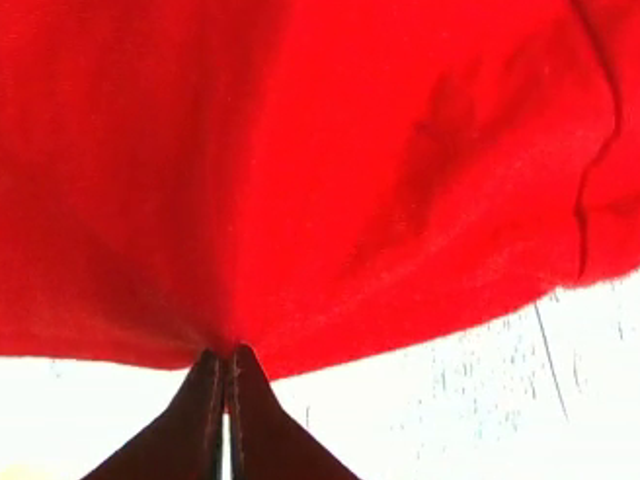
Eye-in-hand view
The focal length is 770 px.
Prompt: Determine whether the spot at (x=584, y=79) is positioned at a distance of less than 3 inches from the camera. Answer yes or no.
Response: No

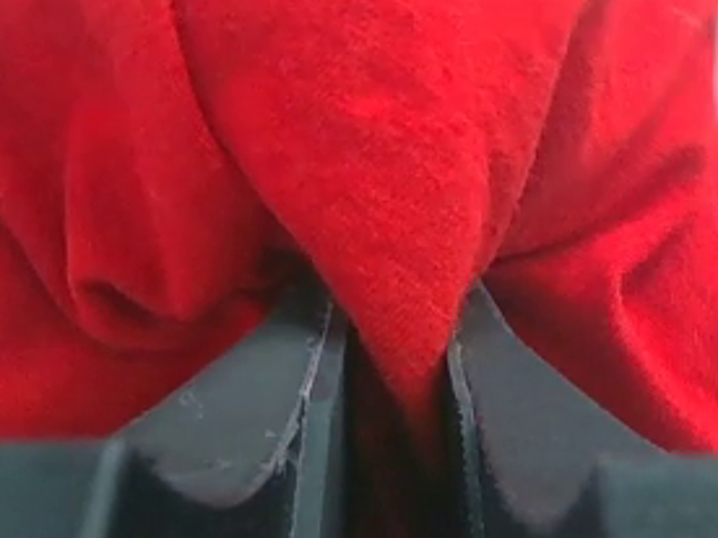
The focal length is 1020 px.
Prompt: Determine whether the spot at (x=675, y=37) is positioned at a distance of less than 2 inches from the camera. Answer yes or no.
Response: No

